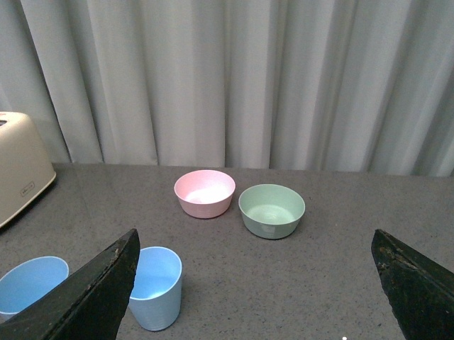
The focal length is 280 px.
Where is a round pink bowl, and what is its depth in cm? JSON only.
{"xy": [203, 191], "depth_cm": 61.2}
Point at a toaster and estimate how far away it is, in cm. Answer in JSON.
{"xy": [27, 173], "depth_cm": 55.9}
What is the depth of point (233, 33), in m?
0.58
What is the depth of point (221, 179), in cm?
60.4
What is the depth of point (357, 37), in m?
0.59
